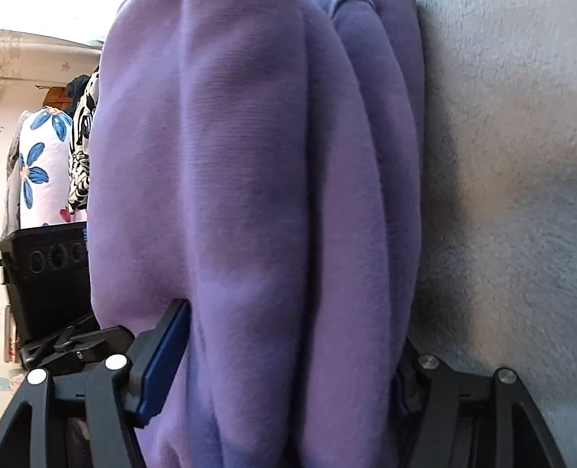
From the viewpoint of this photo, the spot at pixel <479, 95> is 70 millimetres away.
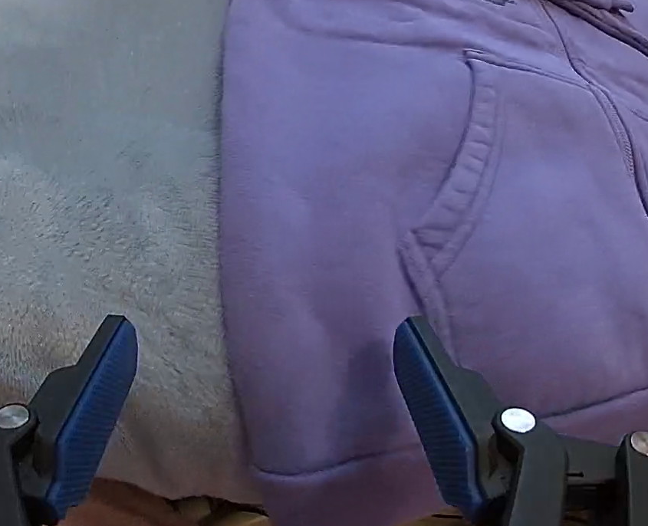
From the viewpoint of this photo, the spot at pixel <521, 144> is 214 millimetres away.
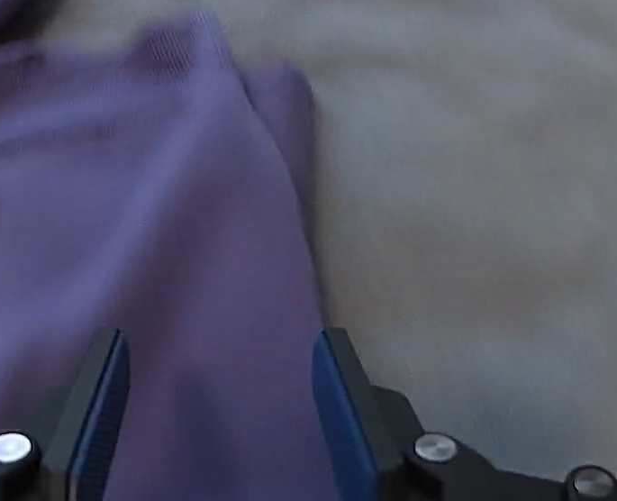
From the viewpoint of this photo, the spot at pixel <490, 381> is 169 millimetres away.
